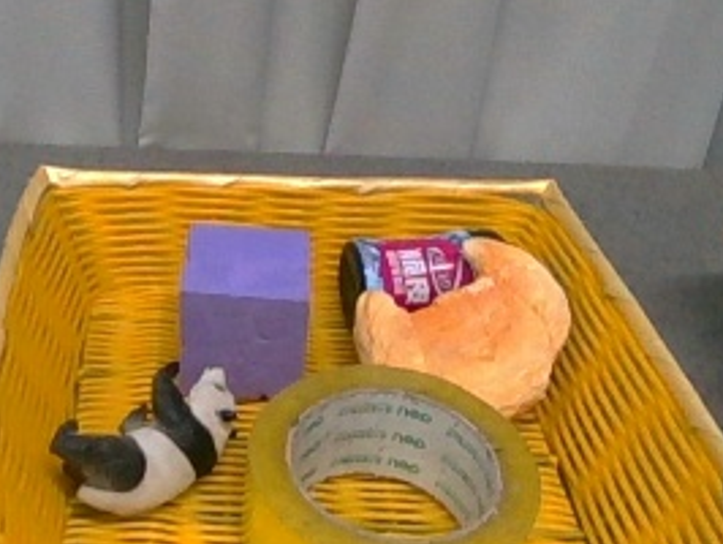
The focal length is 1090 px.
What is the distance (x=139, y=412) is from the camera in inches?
18.03

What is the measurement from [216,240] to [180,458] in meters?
0.112

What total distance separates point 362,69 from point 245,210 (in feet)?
0.548

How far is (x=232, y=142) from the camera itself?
721 mm

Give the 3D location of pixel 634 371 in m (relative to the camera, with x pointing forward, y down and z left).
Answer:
(0.493, 0.042, -0.114)

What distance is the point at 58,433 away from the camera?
41.3 cm

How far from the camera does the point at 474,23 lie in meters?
0.692

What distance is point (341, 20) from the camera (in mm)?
687

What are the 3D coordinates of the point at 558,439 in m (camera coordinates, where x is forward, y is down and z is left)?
(0.512, 0.075, -0.086)

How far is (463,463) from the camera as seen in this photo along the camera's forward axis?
0.451 m

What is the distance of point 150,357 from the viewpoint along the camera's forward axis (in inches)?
20.52

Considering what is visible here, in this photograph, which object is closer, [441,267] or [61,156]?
[441,267]

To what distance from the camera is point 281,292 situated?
476 millimetres

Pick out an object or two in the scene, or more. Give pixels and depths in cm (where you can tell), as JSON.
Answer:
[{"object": "tape", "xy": [390, 512]}, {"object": "purple block", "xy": [248, 289], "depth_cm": 47.4}]

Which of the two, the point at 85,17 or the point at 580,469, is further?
the point at 85,17

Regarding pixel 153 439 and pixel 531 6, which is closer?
pixel 153 439

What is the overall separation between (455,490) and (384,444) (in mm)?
34

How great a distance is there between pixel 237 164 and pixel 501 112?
0.182 metres
